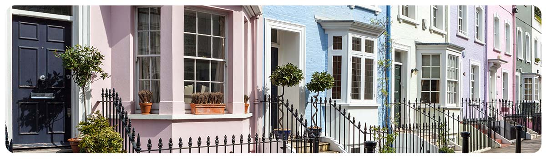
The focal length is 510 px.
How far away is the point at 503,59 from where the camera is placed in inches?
566

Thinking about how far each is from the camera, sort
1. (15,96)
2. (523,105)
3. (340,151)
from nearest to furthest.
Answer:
(15,96), (340,151), (523,105)

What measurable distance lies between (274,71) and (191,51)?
1787 millimetres

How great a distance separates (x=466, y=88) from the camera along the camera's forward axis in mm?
13305

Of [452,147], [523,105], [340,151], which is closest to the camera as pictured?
[340,151]

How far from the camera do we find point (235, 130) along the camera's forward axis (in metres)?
7.31

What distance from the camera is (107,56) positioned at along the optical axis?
679 centimetres

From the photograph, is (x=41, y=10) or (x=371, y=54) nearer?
(x=41, y=10)

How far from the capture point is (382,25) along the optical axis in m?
10.7

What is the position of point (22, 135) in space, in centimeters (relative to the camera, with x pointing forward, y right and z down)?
(632, -312, 69)

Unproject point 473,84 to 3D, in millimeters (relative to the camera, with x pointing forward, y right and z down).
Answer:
(13883, 5480, 143)

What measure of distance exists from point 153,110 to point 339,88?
12.8 feet

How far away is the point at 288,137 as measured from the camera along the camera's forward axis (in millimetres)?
8492

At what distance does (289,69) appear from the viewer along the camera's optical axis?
8.29m

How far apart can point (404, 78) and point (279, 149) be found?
4.86m

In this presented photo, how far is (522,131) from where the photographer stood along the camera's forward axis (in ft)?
39.0

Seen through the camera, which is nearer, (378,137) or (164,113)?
(164,113)

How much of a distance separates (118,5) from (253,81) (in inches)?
95.3

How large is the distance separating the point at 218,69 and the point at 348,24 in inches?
120

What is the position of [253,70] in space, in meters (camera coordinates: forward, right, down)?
(8.16, -0.32, -0.15)

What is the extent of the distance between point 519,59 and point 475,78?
4.09ft

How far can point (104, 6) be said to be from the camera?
22.3ft

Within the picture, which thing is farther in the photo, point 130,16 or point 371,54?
point 371,54
